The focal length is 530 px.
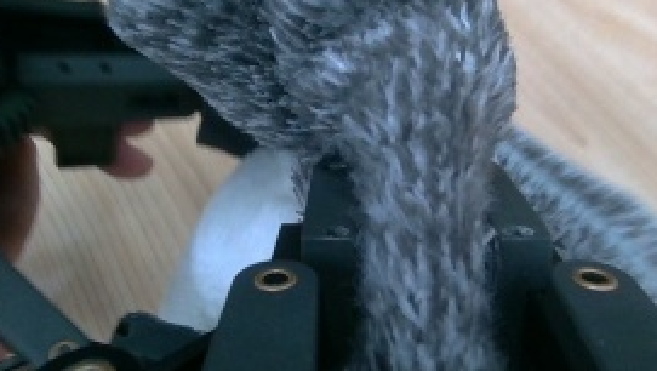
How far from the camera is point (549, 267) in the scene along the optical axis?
0.073m

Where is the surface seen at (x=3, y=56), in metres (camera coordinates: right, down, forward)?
(-0.084, -0.033, 0.139)

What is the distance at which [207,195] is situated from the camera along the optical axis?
26.3cm

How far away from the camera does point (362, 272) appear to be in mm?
76

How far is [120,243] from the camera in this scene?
261 mm

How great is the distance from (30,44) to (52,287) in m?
0.149

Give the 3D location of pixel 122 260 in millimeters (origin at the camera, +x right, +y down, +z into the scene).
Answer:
(-97, 35, 258)

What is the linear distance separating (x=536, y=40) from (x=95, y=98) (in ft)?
0.679

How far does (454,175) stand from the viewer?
73 millimetres

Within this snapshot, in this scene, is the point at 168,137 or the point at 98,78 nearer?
the point at 98,78

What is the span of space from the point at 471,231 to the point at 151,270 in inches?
8.27

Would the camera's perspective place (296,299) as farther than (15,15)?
No

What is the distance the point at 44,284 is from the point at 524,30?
26.8cm

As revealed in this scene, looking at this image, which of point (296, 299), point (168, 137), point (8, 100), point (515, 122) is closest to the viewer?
point (296, 299)

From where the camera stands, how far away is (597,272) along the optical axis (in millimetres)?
72

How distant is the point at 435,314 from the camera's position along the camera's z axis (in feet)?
0.227

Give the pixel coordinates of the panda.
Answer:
(236,226)

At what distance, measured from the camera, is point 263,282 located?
0.074 metres
